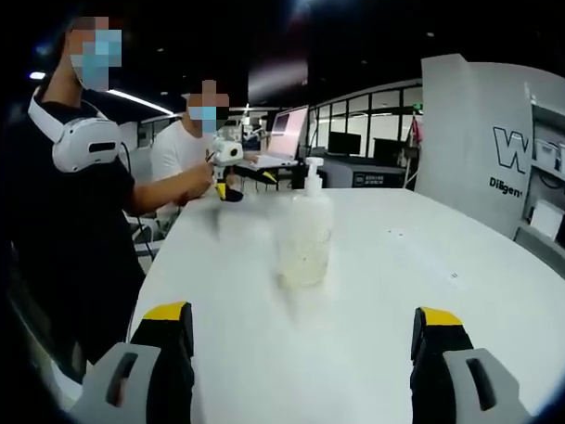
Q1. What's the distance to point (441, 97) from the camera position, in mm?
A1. 1603 mm

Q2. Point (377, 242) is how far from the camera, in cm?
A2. 41 cm

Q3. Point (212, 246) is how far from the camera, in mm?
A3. 395 mm

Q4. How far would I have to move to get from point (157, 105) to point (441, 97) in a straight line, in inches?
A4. 257 in

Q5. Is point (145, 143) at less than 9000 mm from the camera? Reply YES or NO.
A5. YES

